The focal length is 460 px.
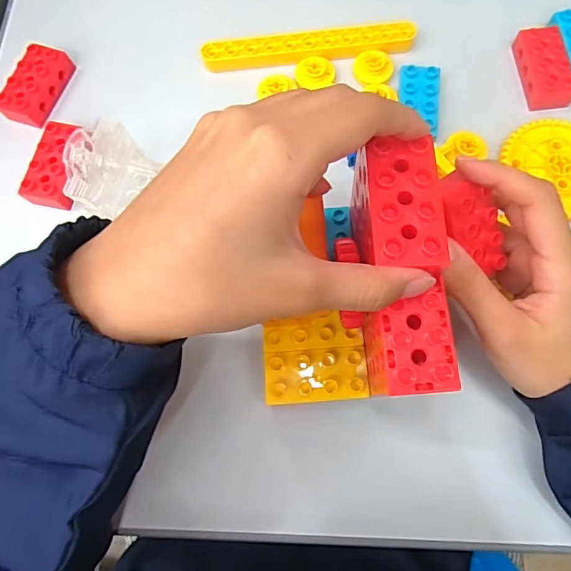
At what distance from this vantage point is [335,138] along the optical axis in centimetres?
15.7

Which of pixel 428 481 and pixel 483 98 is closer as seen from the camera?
pixel 428 481

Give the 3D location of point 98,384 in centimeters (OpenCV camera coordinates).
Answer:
(-6.6, 3.5, 17.3)

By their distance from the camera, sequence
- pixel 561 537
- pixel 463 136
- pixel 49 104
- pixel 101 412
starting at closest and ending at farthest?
1. pixel 101 412
2. pixel 561 537
3. pixel 463 136
4. pixel 49 104

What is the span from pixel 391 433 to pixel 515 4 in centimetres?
37.0

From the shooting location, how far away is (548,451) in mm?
266

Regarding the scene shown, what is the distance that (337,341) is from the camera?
0.29 meters

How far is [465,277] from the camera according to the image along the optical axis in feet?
0.78

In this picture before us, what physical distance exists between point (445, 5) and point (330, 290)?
1.125 ft

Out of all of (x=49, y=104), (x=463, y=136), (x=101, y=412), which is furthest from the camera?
(x=49, y=104)

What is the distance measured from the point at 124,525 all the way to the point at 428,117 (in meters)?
0.35

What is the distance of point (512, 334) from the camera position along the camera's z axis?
0.23m

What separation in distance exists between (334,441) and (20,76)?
1.197ft

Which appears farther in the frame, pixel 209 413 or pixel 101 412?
pixel 209 413

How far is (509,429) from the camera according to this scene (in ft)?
0.98

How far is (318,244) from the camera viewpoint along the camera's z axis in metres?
0.26

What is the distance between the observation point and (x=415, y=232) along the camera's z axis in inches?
7.62

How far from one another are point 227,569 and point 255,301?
0.36 m

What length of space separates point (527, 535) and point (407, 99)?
1.012ft

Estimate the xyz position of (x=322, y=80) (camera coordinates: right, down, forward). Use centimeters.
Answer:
(3.0, -16.5, 36.2)

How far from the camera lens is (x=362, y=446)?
30.5 cm

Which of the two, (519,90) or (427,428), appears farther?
(519,90)

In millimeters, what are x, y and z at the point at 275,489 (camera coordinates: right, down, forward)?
(-6, 130, 306)
